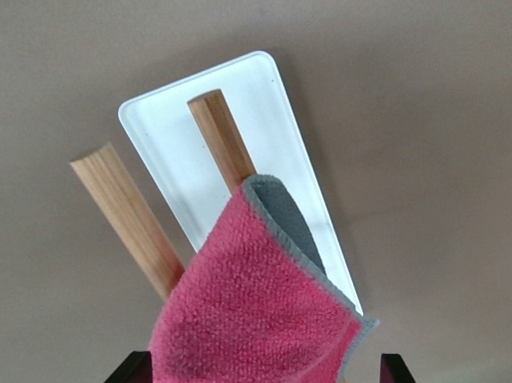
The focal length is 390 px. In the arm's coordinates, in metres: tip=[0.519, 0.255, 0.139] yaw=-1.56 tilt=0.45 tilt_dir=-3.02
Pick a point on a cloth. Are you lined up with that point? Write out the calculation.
Cloth: at (255, 345)
Going straight down, the gripper lands at: (268, 360)
Gap right in the image ≈ -0.004 m
Gap up in the image ≈ 0.014 m
Image right, in the arm's axes = (cos(yaw), sin(yaw)) = (cos(-1.56), sin(-1.56)) = (0.011, -1.000)
Image up, in the arm's axes = (-sin(yaw), cos(yaw)) = (1.000, 0.011)
Move = gap right · image right + gap up · image up = -0.004 · (0.011, -1.000) + 0.014 · (1.000, 0.011) = (0.014, 0.004) m
New position = tip + move = (0.519, 0.255) + (0.014, 0.004) = (0.533, 0.259) m
Distance to move = √(0.014² + 0.004²) = 0.015 m
Lined up (within 0.02 m)? 0.015 < 0.02, so yes
